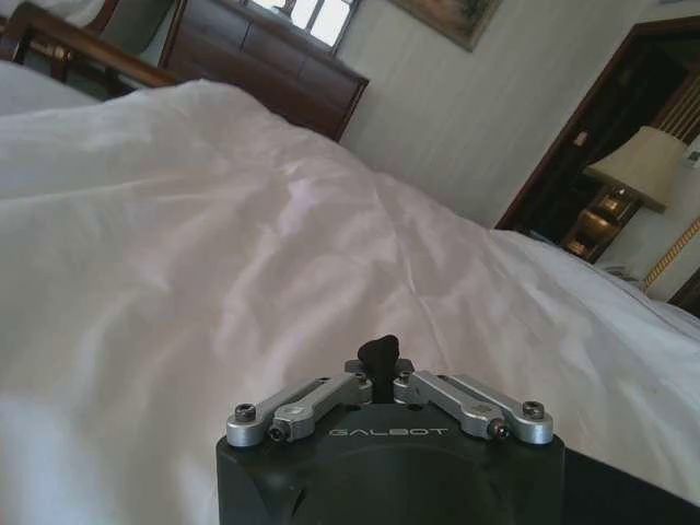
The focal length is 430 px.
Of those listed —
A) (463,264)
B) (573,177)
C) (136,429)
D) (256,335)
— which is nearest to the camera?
(136,429)

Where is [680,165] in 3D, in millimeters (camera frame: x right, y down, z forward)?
(1727, -541, 2248)

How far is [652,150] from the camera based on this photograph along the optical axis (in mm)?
2041

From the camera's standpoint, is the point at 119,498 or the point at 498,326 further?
the point at 498,326

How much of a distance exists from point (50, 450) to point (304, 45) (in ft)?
8.933

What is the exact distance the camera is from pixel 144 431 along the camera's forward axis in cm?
21.1

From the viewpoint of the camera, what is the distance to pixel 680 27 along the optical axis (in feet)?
8.639

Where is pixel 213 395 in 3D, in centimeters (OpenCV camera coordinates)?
(-8.3, 7.6, 25.8)

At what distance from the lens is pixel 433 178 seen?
3.434 meters

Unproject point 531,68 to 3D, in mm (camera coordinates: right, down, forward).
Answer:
(1310, -1466, 3137)

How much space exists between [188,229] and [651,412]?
26.17 inches

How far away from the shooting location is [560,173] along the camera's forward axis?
10.896 feet

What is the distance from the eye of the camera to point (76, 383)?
21.4cm

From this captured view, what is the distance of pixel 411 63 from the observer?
3.060 m

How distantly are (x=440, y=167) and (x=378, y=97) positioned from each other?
0.721 meters

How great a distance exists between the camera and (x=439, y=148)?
10.932ft

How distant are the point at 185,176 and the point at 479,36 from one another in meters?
3.141

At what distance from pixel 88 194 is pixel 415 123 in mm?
3151

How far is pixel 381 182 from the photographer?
1.178 meters

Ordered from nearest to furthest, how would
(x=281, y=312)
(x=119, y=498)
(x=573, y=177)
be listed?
(x=119, y=498) → (x=281, y=312) → (x=573, y=177)

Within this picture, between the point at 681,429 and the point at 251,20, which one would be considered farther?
the point at 251,20

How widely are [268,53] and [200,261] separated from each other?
2517mm

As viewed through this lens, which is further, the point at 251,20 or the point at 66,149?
the point at 251,20
